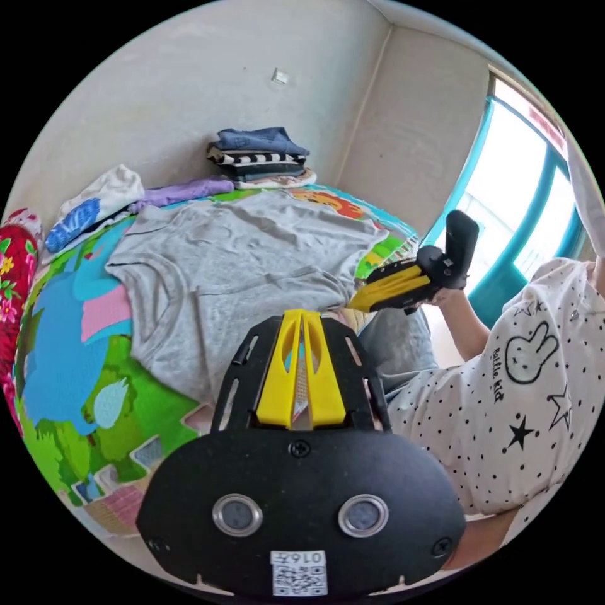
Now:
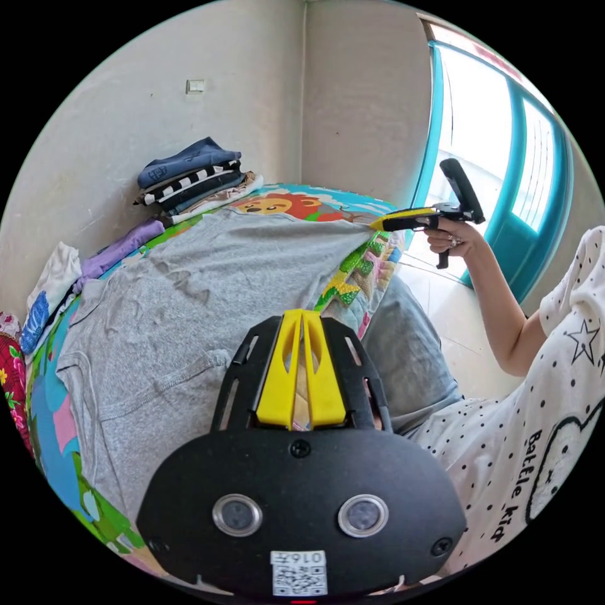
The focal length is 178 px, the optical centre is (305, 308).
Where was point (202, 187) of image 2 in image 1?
[271, 167]
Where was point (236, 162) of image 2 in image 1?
[303, 158]
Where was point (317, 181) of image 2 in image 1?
[356, 193]
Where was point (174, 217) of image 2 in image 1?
[241, 183]
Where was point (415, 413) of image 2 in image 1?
[407, 373]
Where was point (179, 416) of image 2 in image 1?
[293, 293]
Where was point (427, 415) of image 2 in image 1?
[415, 376]
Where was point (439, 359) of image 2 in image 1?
[428, 341]
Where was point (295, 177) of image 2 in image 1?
[333, 183]
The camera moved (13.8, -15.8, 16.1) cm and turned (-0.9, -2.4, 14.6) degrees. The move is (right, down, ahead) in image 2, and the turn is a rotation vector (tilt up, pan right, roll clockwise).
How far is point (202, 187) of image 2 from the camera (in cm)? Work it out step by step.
Match in image 1: (271, 167)
Lens distortion: too large to triangulate
Depth: about 65.4 cm
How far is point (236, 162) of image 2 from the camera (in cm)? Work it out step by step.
Match in image 1: (303, 158)
Lens distortion: too large to triangulate
Depth: about 68.5 cm
